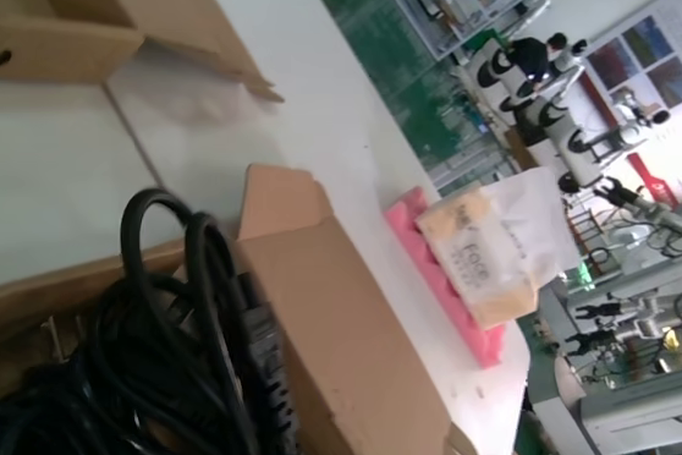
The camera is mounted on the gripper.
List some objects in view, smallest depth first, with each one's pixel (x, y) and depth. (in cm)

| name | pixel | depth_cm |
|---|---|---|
| clear plastic bag | [498, 244] | 53.0 |
| pink foam block | [485, 345] | 57.1 |

